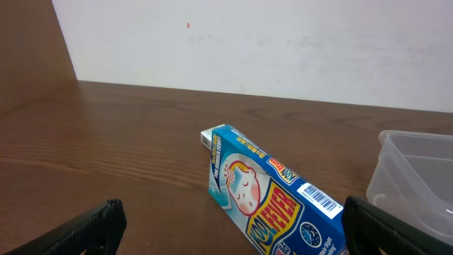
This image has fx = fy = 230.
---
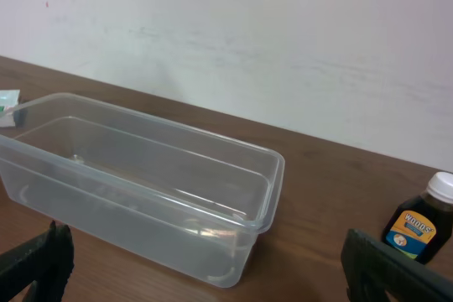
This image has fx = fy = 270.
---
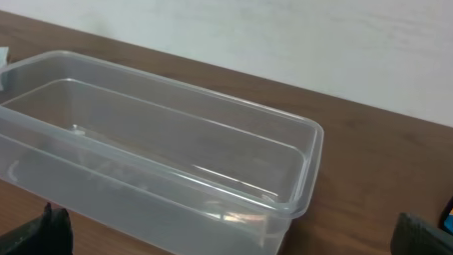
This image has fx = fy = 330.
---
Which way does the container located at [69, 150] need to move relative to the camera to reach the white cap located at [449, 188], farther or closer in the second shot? closer
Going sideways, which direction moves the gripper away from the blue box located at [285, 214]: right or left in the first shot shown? left
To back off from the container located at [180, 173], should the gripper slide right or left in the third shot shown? right
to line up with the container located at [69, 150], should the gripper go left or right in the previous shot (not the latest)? left
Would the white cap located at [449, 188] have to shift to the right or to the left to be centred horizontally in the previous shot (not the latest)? left
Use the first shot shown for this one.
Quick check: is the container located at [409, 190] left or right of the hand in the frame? right
